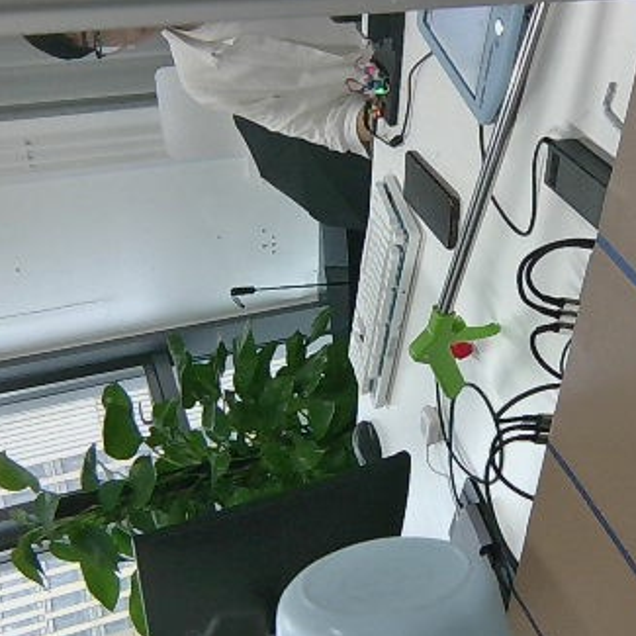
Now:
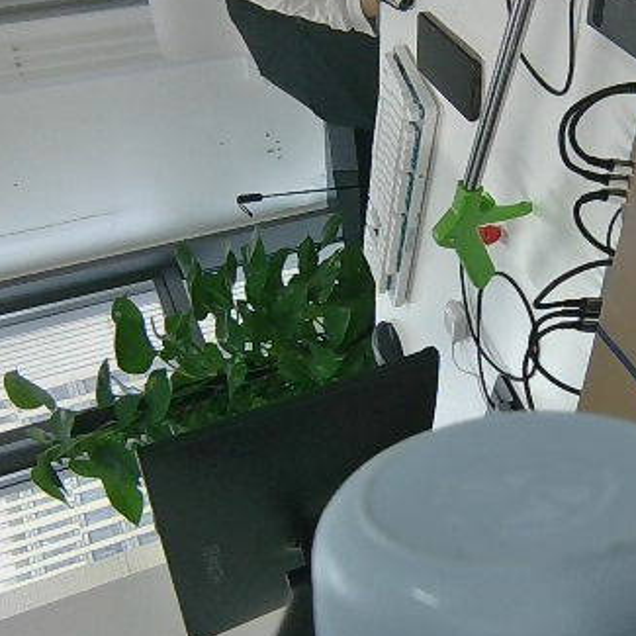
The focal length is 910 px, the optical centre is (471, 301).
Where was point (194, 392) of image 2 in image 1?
[178, 479]
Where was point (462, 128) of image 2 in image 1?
[441, 254]
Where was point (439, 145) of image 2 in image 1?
[420, 267]
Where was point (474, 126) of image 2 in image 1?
[451, 254]
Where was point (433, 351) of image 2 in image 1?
[405, 455]
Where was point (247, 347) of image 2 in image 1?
[232, 436]
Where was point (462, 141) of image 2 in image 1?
[440, 266]
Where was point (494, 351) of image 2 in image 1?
[463, 454]
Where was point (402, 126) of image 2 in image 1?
[388, 247]
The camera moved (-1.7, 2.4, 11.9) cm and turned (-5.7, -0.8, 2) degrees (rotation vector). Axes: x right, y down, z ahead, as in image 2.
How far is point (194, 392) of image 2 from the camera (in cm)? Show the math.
Same point in image 1: (178, 479)
Lens distortion: small
With the camera's turn undone = (178, 479) rotated by (5.7, 0.8, -2) degrees = (201, 396)
Parallax in x = 201 − 194 = 7 px, too small to triangulate
Estimated depth ≈ 297.6 cm
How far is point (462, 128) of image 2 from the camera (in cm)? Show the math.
Same point in image 1: (441, 254)
Lens distortion: small
With the camera's turn undone = (441, 254) rotated by (5.7, 0.8, -2) degrees = (450, 163)
Parallax in y = 163 − 128 = 35 px
Pixels from centre = 163 − 301 = -138 px
Depth = (focal length × move down − pixels from centre × move ahead) / parallax = (910 × 2.4 − (-138) × 11.9) / 35 = (2184 − (-1642.2)) / 35 = 3826.2 / 35 = 109.3 cm
